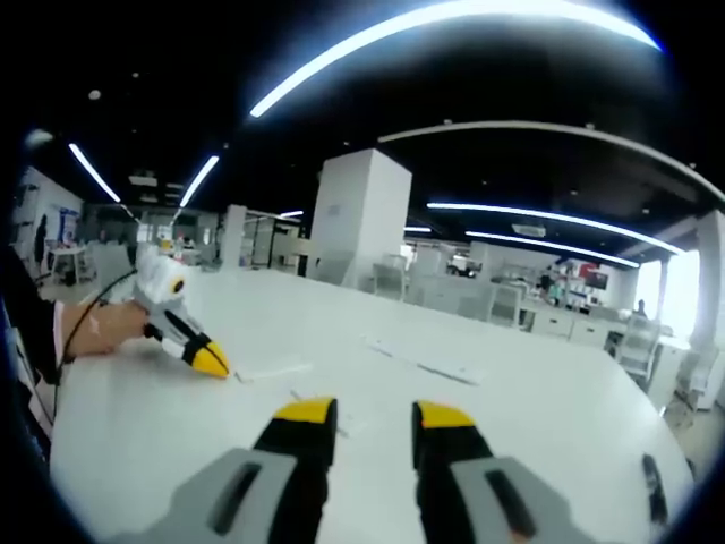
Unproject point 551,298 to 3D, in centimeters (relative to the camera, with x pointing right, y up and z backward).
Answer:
(394.0, -19.1, -415.4)

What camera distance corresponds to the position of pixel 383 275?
2.512 m

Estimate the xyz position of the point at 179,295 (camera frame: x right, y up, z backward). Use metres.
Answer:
(-0.273, -0.007, -0.258)

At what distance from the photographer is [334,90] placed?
70.76 inches

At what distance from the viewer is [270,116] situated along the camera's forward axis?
7.100 feet

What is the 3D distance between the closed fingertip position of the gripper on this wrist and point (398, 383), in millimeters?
228

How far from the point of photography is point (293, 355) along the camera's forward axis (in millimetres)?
384

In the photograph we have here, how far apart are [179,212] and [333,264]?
4701 mm

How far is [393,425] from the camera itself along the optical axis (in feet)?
0.773

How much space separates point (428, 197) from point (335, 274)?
2740 mm

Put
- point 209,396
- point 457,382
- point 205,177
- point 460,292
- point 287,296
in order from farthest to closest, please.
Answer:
point 205,177 > point 460,292 > point 287,296 > point 457,382 > point 209,396

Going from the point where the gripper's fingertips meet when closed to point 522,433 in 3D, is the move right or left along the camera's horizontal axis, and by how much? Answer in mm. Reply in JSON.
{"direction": "right", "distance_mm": 175}

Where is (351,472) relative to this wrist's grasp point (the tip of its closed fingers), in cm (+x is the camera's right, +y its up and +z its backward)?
(-2.8, -10.2, -3.4)

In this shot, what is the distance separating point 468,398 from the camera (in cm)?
30.2

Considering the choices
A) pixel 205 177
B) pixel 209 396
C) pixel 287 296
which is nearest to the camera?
pixel 209 396

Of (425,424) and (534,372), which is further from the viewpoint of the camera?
(534,372)

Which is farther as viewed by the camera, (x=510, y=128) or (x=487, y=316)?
(x=510, y=128)

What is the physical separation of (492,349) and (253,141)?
3762mm

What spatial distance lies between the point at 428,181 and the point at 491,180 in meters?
1.094

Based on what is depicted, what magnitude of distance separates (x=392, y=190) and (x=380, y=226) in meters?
0.589

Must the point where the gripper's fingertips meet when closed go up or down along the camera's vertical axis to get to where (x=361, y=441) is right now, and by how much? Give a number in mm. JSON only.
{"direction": "down", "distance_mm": 96}

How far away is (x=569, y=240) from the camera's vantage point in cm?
392.7

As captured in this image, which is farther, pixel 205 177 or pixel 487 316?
pixel 205 177

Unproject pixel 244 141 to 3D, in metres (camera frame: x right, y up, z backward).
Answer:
(-1.874, 2.192, -2.632)

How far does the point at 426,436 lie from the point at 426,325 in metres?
0.646

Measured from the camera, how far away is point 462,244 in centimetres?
484.2

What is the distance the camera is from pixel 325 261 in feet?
9.749
